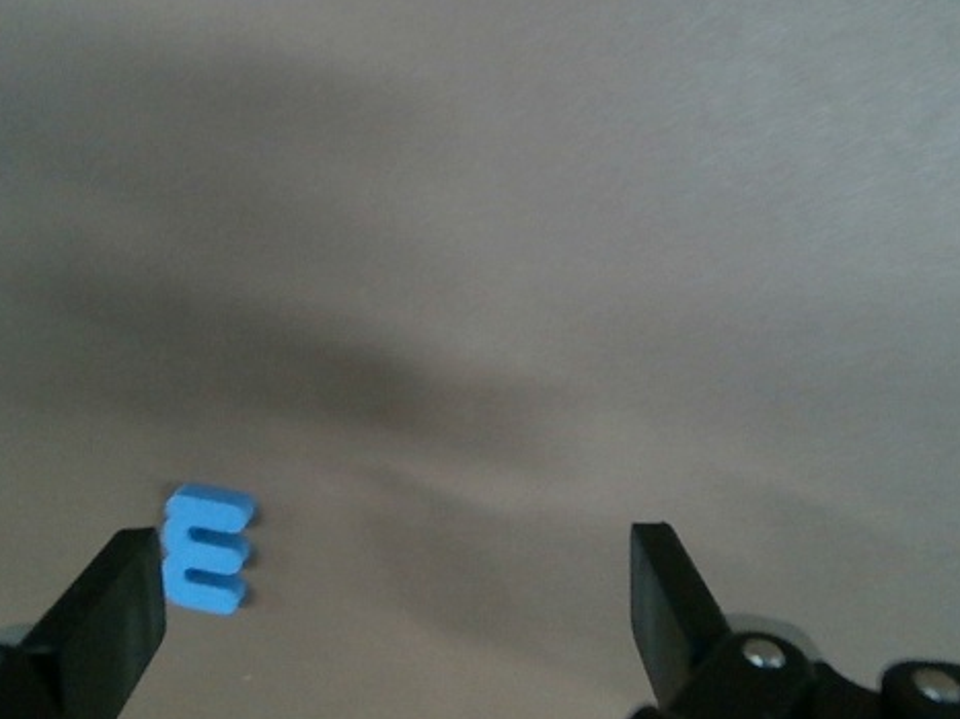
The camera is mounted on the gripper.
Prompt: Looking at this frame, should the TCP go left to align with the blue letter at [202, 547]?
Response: Yes.

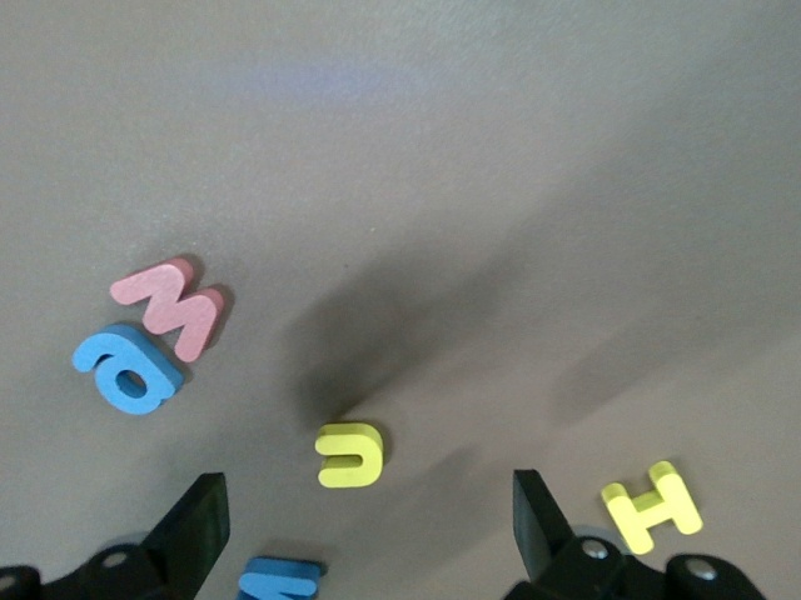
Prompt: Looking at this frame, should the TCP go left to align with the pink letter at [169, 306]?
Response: Yes.

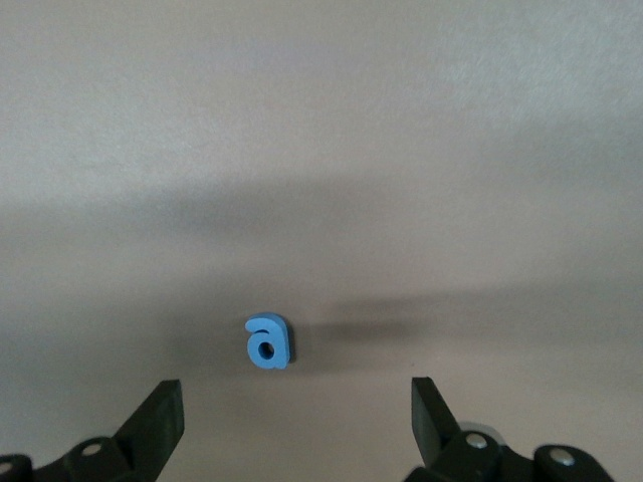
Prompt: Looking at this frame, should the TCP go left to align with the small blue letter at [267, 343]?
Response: Yes.

